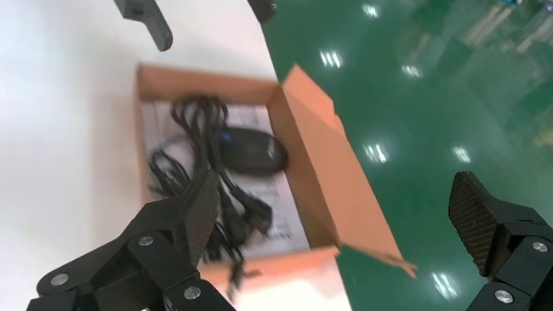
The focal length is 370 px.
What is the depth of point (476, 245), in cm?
13.2
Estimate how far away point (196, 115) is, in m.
0.425
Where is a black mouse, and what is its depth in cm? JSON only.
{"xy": [250, 151], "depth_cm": 42.4}
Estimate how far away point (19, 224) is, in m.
0.309
